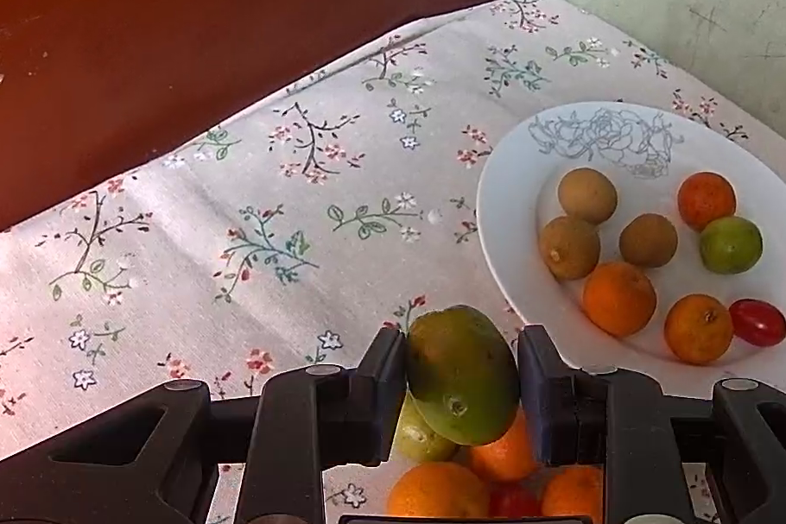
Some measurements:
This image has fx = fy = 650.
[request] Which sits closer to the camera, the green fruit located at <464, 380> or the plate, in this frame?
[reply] the green fruit
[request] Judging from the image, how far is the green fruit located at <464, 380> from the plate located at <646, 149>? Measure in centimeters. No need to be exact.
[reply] 27 centimetres
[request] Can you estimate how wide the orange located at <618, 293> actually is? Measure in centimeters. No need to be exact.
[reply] 3 centimetres
